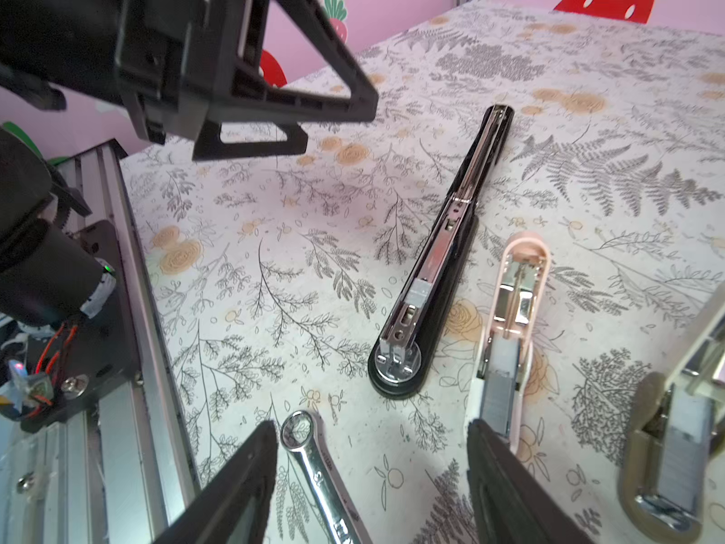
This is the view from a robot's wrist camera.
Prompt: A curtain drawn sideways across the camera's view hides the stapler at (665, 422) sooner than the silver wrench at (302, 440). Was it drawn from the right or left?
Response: Right.

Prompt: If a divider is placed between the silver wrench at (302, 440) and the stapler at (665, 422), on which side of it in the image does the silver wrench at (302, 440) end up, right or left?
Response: Left.

